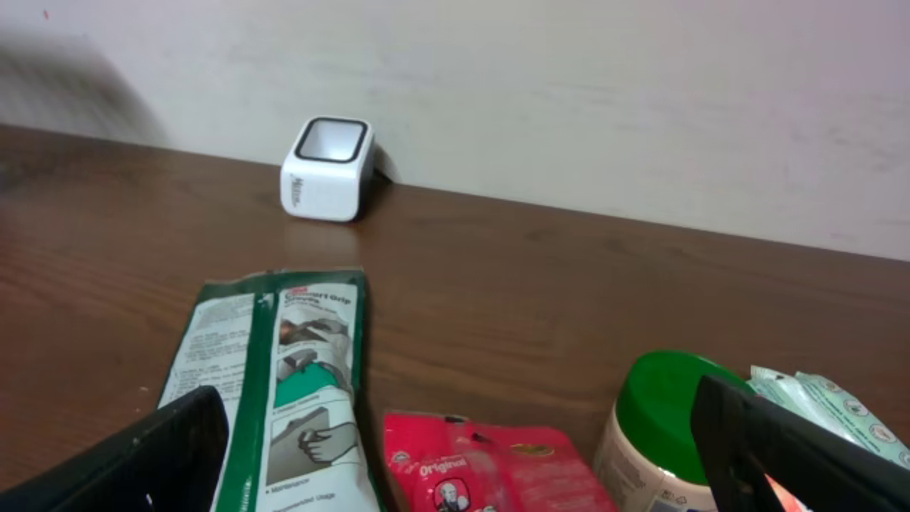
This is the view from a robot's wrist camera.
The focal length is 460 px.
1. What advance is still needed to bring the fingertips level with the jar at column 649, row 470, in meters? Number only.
0.083
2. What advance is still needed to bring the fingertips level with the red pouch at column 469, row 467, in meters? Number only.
0.093
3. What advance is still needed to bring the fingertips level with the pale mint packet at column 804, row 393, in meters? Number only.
0.150
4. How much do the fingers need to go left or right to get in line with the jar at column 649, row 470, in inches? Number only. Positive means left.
-3.7
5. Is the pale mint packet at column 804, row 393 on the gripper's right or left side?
right
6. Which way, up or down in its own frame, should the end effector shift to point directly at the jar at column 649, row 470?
down
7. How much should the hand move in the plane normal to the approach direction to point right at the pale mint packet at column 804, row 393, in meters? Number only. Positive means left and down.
-0.217, 0.124
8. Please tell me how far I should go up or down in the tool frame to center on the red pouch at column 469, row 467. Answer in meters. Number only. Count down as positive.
0.121
